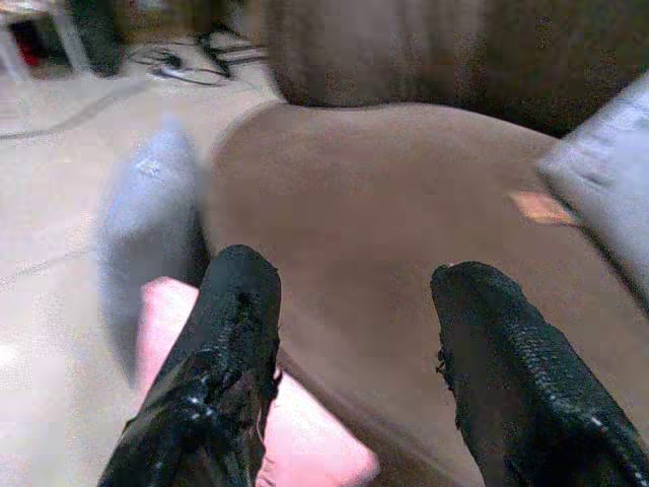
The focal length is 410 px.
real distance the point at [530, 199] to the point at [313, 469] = 349 millimeters
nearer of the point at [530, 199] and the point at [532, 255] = The point at [532, 255]
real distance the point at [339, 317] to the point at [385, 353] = 51 millimeters
